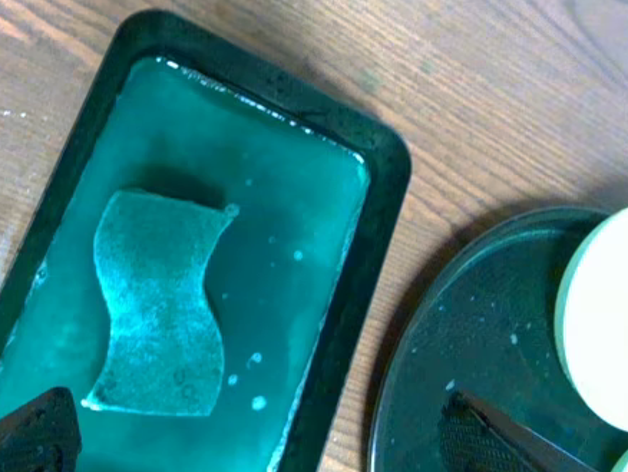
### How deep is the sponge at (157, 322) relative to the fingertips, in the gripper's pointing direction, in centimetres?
13.4

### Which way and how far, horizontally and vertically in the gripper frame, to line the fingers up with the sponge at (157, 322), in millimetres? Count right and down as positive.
(-54, 71)

